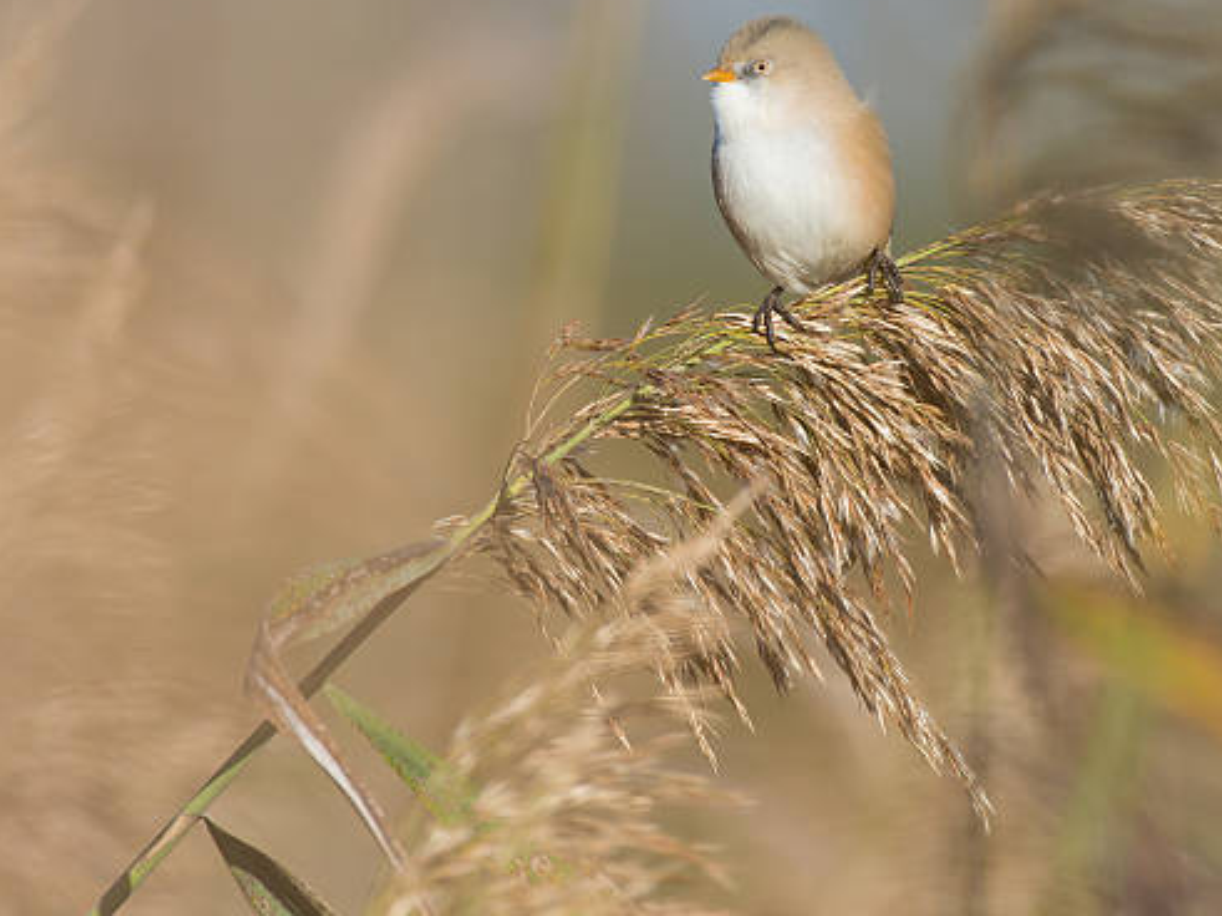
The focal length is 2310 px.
- Tell me the distance from the viewpoint to the dry grass blade at <319, 618>. (Unit: mm) Format: JSON
- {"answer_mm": 600}
- Tell me the distance from the viewpoint to the brown reed stalk at <897, 429>. (Unit: mm) Format: JSON
- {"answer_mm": 718}
- Length of the straight line joining the brown reed stalk at <897, 429> and the dry grass blade at <319, 618>? (Unit: mm) Format: JSON
- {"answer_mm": 203}
